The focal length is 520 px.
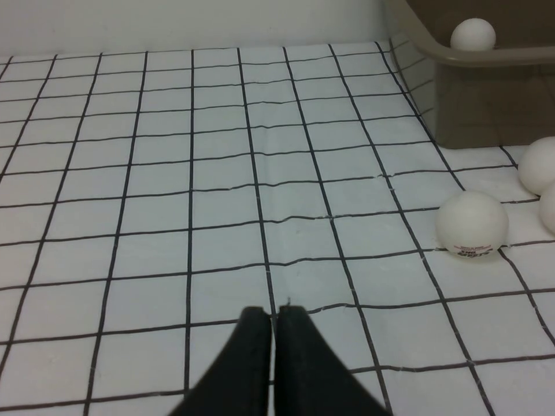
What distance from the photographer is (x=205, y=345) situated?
0.30 metres

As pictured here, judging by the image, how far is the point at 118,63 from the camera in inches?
22.46

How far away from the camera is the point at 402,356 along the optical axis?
0.956ft

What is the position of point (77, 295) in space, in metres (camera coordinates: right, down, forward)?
(-0.127, 0.056, 0.327)

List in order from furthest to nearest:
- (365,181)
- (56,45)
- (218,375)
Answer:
(56,45) > (365,181) > (218,375)

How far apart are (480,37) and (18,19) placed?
47.3cm

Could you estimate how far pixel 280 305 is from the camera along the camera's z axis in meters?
0.32

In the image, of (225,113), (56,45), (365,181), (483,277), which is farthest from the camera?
(56,45)

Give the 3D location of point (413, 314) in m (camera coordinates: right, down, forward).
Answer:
(0.081, 0.064, 0.313)

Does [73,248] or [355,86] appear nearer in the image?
[73,248]

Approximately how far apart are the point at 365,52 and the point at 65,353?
43.5cm

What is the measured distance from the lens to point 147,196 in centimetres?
40.1

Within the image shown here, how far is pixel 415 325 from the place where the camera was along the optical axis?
1.009 ft

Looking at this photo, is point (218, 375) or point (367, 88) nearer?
point (218, 375)

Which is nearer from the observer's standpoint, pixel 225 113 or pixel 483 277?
pixel 483 277

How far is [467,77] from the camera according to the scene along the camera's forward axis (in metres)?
0.37

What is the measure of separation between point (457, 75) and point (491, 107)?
0.04m

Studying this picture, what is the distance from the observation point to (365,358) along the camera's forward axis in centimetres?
29.1

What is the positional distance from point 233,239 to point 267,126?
0.14 meters

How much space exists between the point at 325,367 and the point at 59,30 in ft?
1.93

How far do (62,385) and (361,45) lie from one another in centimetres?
46.8

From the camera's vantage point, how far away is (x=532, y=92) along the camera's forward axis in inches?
14.93

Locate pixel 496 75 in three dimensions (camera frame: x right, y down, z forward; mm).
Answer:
(150, -91, 364)
